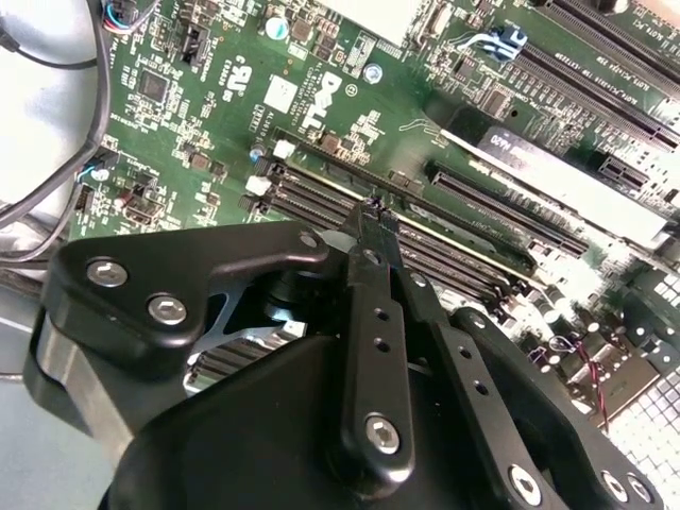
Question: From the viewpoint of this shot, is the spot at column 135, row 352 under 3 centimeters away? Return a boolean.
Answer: False

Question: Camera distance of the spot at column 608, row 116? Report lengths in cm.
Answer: 17.9 centimeters.

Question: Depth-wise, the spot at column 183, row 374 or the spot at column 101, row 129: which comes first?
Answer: The spot at column 183, row 374.

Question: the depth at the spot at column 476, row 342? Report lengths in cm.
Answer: 10.8 centimeters.

